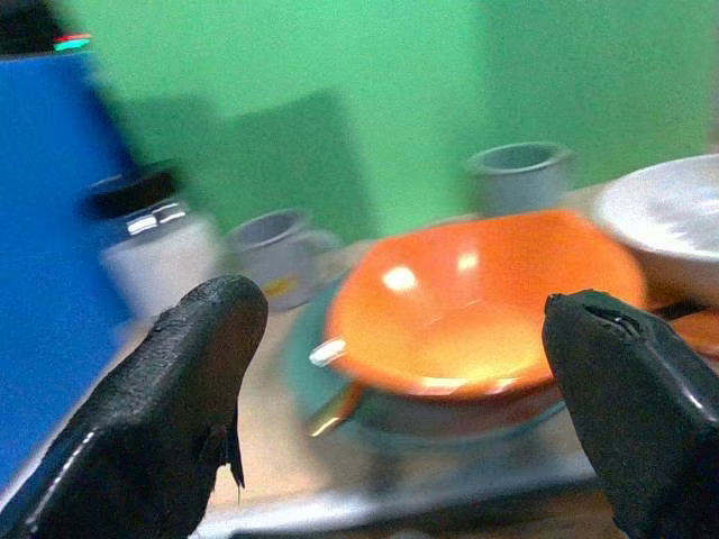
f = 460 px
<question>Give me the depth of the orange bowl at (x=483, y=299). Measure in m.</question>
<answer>0.364 m</answer>
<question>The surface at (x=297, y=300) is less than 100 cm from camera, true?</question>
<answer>Yes</answer>
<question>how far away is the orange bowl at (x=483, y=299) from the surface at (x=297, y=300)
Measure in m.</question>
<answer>0.184 m</answer>
